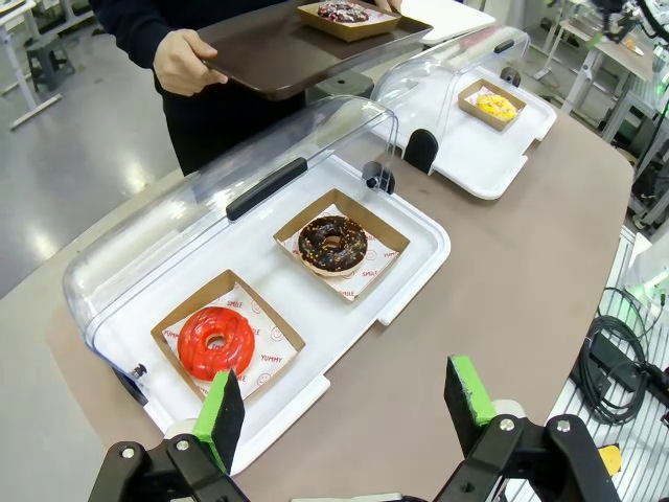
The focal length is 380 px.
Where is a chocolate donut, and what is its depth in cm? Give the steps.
Pixel: (332, 241)
Endpoints: (298, 246), (367, 246)
Span in pixels = 367 − 298 = 69 px
True span ≈ 9.2 cm
Depth = focal length × true span / span in pixels = 380 × 9.2 / 69 = 50.7 cm
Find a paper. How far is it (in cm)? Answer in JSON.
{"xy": [273, 352], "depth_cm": 44.2}
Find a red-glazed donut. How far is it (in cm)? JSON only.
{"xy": [203, 361], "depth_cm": 39.4}
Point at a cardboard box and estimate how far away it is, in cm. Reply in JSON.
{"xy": [496, 122], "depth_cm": 71.6}
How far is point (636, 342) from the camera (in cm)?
63.1
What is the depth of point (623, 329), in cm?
64.8
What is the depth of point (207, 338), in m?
0.41
